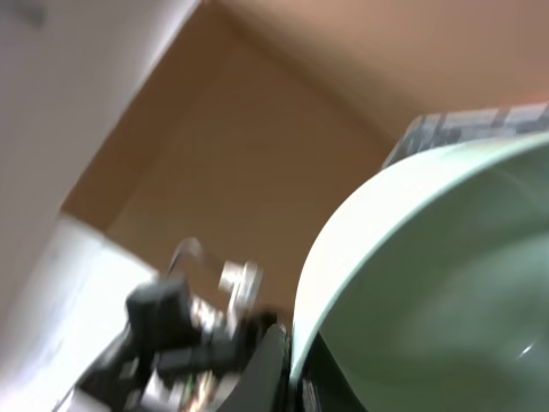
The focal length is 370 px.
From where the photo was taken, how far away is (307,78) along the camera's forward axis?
103.5 centimetres

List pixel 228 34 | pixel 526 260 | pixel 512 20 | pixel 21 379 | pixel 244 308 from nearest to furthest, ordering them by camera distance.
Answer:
pixel 526 260, pixel 244 308, pixel 512 20, pixel 228 34, pixel 21 379

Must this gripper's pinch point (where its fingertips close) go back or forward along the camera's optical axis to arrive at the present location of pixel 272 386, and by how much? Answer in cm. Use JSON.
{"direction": "back", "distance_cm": 3.2}

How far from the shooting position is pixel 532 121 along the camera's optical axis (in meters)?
0.436

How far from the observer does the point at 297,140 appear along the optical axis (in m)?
1.041

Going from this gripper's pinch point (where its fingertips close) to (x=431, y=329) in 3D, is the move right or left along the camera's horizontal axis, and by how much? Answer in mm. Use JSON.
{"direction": "right", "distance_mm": 51}

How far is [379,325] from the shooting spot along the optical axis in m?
0.128

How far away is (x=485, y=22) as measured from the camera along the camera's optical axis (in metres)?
0.536

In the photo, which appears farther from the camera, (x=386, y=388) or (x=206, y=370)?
(x=206, y=370)

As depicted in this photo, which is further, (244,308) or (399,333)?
(244,308)

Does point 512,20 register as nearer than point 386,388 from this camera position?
No

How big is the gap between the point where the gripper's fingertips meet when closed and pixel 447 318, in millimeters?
63

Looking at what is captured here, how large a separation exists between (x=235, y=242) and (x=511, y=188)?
3.121 feet

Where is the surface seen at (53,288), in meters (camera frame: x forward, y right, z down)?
(2.538, -1.476, 0.554)

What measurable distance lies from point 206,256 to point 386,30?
70.6cm

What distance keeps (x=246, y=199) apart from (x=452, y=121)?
0.571 metres

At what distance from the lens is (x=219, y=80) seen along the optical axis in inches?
40.20

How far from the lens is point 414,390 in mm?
130

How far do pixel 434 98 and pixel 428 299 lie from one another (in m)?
0.772

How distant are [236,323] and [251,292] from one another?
0.041m

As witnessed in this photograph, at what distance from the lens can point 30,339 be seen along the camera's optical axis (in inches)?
100.40

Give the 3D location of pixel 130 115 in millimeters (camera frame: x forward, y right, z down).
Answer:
(1008, -382, -243)

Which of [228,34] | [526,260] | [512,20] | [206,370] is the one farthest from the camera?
[228,34]

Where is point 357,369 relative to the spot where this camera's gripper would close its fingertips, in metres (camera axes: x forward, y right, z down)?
(0.037, 0.025, 0.024)

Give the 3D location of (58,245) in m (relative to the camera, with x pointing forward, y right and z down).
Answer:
(2.523, -1.429, 0.262)

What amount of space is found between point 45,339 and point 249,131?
2384 mm

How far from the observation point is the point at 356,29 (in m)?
0.750
